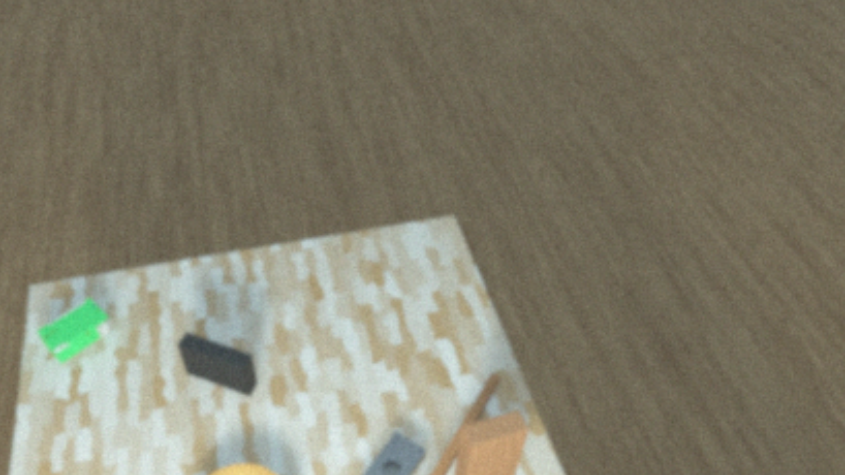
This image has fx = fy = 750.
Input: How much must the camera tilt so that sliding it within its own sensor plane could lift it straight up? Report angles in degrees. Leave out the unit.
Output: 46
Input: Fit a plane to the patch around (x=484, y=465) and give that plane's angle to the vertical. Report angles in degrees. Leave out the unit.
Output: 0
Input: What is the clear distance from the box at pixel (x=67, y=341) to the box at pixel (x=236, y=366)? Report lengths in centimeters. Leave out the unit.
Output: 13.8
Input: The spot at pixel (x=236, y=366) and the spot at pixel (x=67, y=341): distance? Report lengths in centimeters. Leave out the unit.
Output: 25.7
